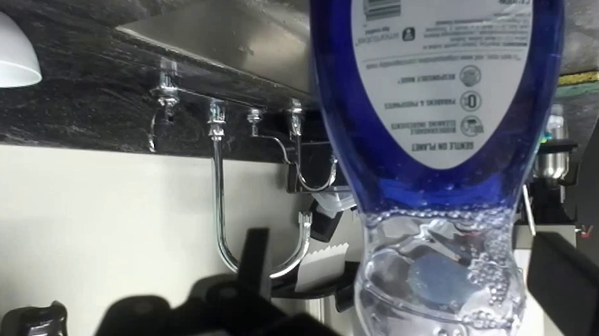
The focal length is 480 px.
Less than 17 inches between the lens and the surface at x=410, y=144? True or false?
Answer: True
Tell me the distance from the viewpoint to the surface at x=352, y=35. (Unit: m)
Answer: 0.210 metres
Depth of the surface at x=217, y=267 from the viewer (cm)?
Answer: 84.5 centimetres
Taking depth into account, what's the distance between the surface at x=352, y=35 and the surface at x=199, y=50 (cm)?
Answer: 38.2 centimetres
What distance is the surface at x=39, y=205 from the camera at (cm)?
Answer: 57.5 centimetres
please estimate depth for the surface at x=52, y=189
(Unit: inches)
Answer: 23.2 inches
